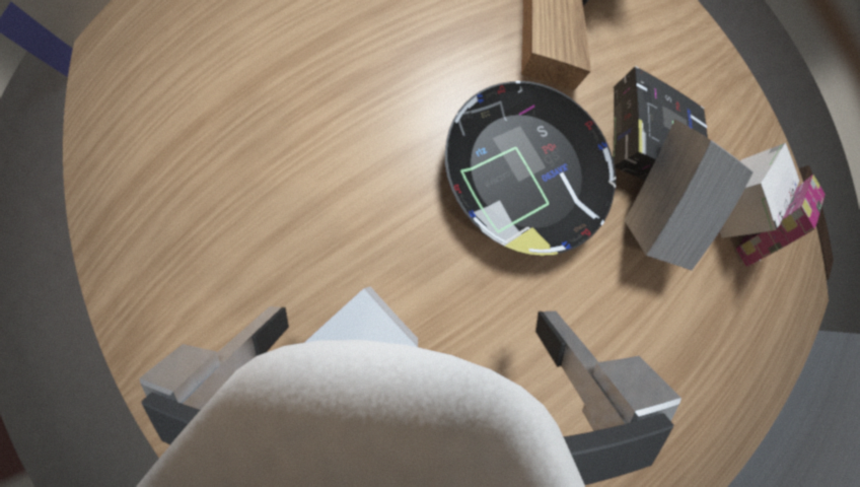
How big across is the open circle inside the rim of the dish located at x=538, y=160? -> 10 cm.
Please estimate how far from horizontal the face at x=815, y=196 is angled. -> 19 deg.
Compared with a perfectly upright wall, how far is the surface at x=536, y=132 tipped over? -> 90 deg.
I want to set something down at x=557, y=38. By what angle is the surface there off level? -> 0 deg.
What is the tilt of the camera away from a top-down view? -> 6 deg.
